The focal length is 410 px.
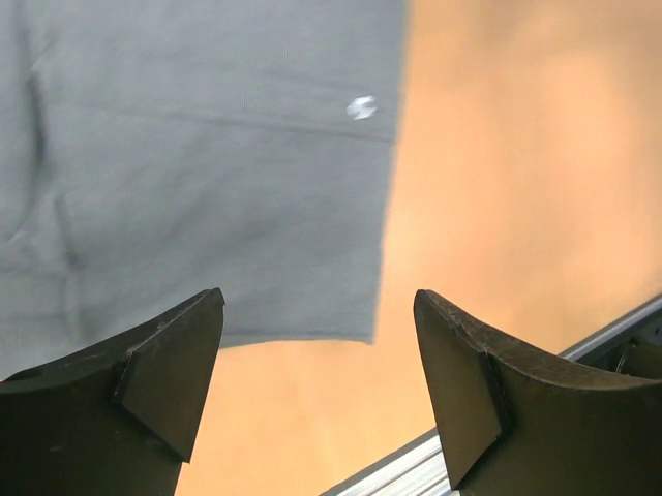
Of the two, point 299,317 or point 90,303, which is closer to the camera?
point 90,303

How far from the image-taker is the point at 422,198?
27.9 cm

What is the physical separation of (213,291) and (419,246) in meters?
0.175

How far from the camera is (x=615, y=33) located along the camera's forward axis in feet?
1.086

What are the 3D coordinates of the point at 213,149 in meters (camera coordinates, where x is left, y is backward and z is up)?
(0.063, -0.212, 0.055)

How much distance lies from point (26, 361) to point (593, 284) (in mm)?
435

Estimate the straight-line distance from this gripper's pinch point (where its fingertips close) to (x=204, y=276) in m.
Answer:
0.100

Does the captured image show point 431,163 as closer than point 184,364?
No

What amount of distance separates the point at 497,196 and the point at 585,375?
261 millimetres

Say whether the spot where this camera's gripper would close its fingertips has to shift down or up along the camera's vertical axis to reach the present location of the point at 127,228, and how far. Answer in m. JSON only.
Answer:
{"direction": "up", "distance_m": 0.029}

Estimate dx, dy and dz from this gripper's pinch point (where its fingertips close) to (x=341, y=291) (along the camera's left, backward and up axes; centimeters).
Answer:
(-1.1, -11.4, -0.9)

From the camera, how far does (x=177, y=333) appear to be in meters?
0.108

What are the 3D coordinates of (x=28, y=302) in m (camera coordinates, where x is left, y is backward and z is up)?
(0.147, -0.193, -0.023)

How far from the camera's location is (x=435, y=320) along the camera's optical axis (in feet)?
0.396

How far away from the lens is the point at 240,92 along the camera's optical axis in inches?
8.30

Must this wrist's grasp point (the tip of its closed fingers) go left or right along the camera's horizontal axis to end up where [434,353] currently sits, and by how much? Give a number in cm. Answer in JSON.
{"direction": "right", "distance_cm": 3.6}

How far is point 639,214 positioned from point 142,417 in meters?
0.459

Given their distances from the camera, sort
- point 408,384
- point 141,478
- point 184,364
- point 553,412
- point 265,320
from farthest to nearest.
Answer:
1. point 408,384
2. point 265,320
3. point 184,364
4. point 141,478
5. point 553,412

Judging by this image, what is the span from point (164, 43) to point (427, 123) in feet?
0.540

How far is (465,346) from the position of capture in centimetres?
9.3

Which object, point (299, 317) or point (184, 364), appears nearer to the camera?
point (184, 364)

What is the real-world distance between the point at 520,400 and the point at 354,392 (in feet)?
0.750

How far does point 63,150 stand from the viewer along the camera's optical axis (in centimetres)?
18.8

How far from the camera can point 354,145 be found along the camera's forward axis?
24.8cm

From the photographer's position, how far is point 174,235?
8.43 inches

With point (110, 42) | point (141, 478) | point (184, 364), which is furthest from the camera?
point (110, 42)

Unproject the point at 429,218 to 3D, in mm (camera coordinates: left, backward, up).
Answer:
(-67, -284, 25)
